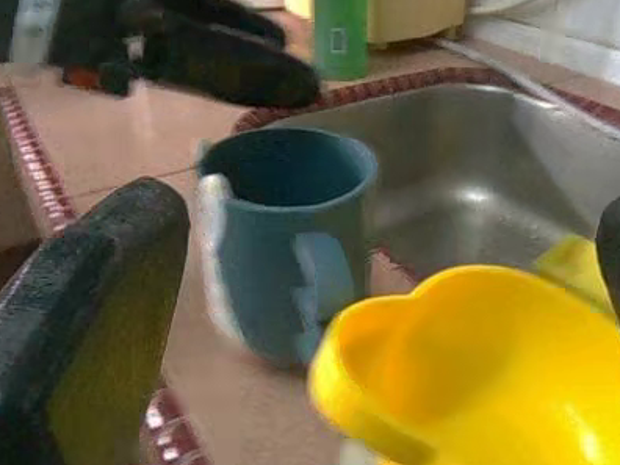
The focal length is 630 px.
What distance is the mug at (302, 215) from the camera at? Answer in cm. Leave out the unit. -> 24.4
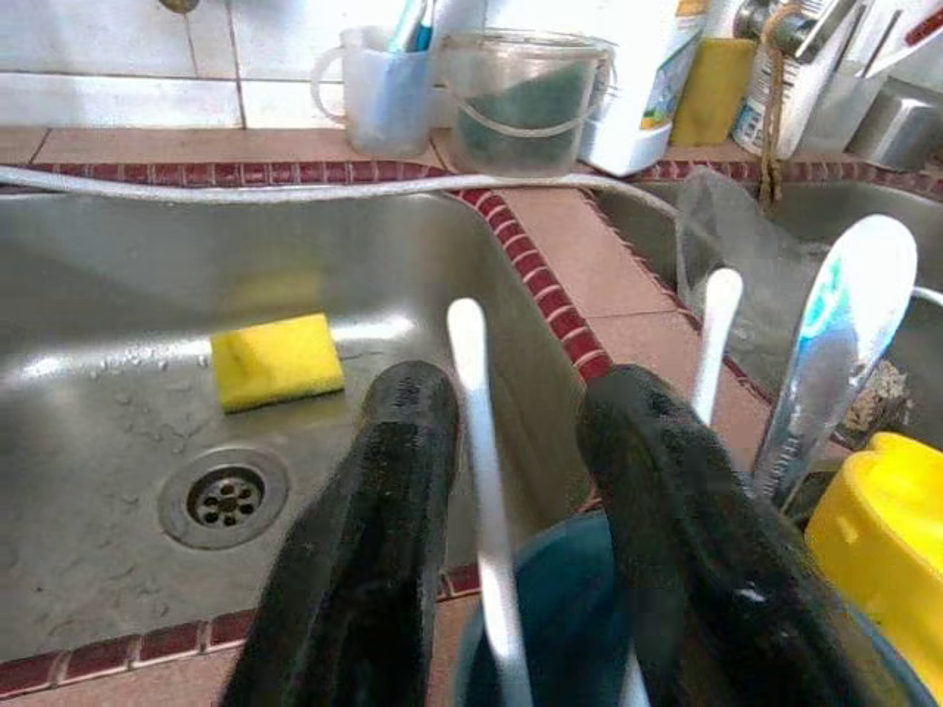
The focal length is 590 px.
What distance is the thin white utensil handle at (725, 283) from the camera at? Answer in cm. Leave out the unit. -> 12.8
